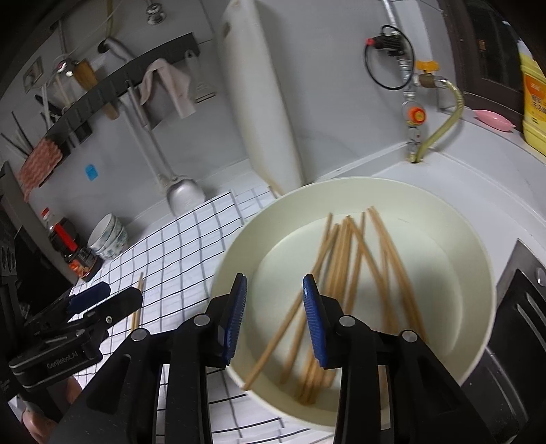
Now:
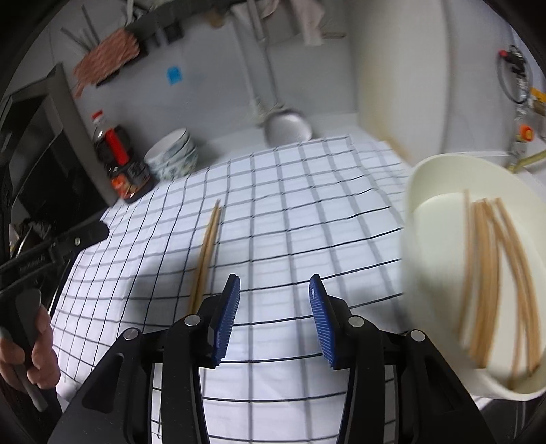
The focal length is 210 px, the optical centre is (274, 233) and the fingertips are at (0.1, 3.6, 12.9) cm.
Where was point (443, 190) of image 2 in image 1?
[298, 224]
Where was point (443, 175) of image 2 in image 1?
[292, 212]
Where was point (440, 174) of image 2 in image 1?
[286, 213]
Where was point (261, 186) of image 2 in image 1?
[168, 255]
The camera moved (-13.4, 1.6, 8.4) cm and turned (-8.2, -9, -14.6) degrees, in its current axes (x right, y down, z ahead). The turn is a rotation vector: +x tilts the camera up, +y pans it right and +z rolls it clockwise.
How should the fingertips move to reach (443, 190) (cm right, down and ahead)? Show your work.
Match in image 1: (298, 224)
Lens distortion: too large to triangulate
Depth by eye ≈ 20.8 cm
Right of the camera ≈ 22.5 cm
Down from the camera ≈ -5.7 cm
From the fingertips = (right, down, depth) - fingertips = (22.5, -5.7, 20.8) - (0.1, 3.6, 12.9) = (22.4, -9.3, 7.9) cm
Would closing now pinch that exact spot? no
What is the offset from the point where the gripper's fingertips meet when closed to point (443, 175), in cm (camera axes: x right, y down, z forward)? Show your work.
Match in image 1: (292, 212)
Lens distortion: too large to triangulate
Depth by eye ≈ 19.5 cm
Right of the camera ≈ 21.6 cm
Down from the camera ≈ -7.4 cm
From the fingertips = (right, down, depth) - fingertips = (21.6, -7.4, 19.5) - (0.1, 3.6, 12.9) = (21.5, -11.0, 6.6) cm
Would closing now pinch that exact spot? no
